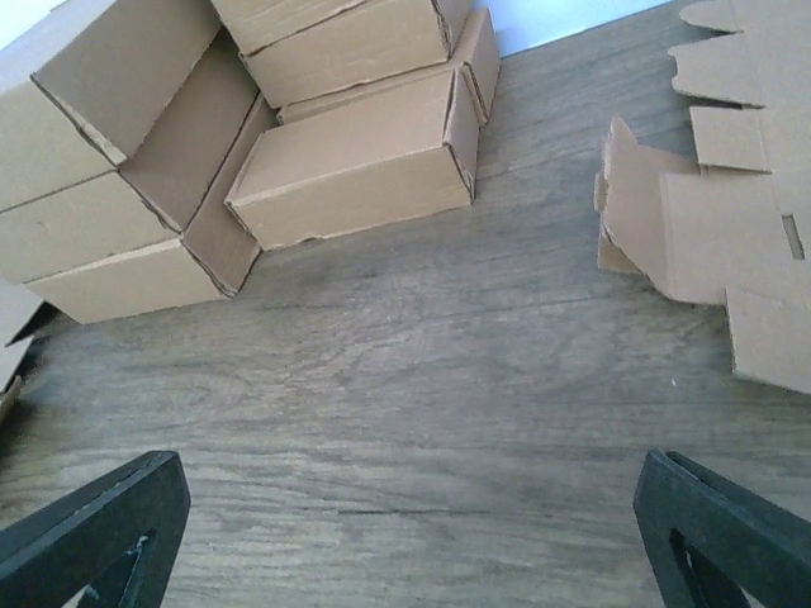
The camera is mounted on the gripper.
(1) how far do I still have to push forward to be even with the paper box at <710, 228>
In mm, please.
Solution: Around 160 millimeters
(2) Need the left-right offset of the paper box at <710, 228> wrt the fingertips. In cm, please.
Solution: 14.4 centimeters right
